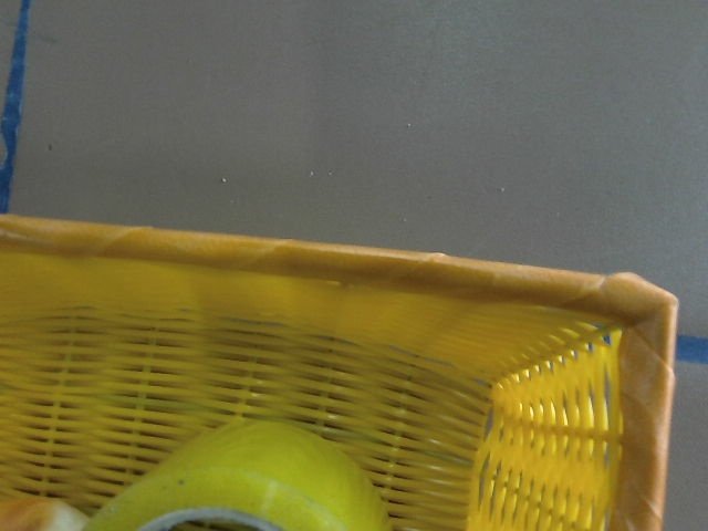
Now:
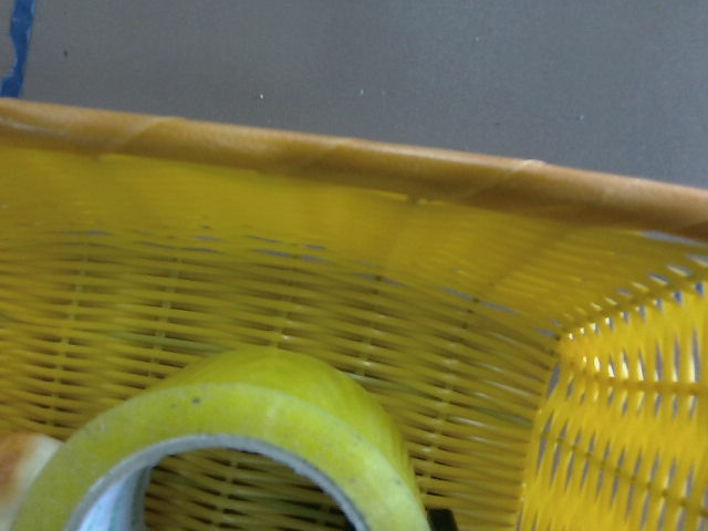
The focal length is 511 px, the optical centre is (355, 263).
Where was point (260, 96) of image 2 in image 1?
[223, 180]
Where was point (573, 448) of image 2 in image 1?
[506, 485]
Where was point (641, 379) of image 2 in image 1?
[553, 425]
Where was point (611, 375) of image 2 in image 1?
[531, 420]
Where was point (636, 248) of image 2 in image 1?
[531, 317]
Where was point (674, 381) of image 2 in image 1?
[577, 426]
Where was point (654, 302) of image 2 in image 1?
[559, 358]
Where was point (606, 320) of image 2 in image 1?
[525, 371]
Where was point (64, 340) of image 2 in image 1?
[56, 404]
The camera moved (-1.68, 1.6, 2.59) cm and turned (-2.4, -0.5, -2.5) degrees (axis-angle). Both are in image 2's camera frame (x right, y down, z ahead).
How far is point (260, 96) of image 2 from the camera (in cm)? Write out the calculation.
Same point in image 1: (223, 180)
Lens distortion: small
Corrected for the turn = (223, 180) rotated by (2.4, 0.5, 2.5) degrees = (231, 152)
Disparity in y = 152 - 96 = 56 px
Pixels from centre = 152 - 263 = -111 px
Depth = (focal length * move down - pixels from centre * move ahead) / disparity = (511 * 1.6 - (-111) * 2.59) / 56 = (817.6 - (-287.49)) / 56 = 1105.09 / 56 = 19.7 cm
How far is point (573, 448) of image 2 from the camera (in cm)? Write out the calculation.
Same point in image 1: (506, 485)
Lens distortion: small
Corrected for the turn = (506, 485) rotated by (2.4, 0.5, 2.5) degrees = (499, 467)
Disparity in x = 499 - 573 = -74 px
Pixels from centre = 499 - 355 = 144 px
Depth = (focal length * move right - pixels from centre * move ahead) / disparity = (511 * (-1.68) - 144 * 2.59) / (-74) = (-858.48 - 372.96) / (-74) = -1231.44 / (-74) = 16.6 cm
